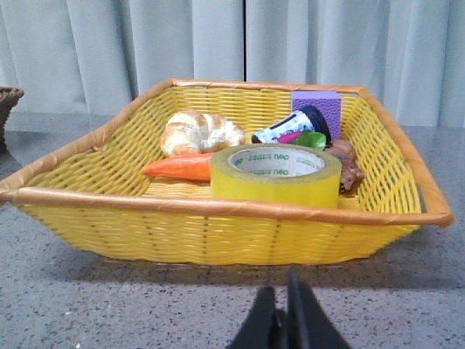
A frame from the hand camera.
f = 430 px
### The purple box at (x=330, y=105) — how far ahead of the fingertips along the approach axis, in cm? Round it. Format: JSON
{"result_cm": 43}

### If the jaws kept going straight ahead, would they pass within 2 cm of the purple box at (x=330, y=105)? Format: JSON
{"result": false}

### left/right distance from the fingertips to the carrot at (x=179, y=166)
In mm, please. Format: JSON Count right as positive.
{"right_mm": -103}

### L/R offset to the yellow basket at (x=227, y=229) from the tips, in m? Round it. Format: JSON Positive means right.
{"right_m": -0.04}

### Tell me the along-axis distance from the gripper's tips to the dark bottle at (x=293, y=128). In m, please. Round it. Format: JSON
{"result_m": 0.37}

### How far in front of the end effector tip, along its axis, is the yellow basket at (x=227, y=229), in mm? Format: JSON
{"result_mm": 157}

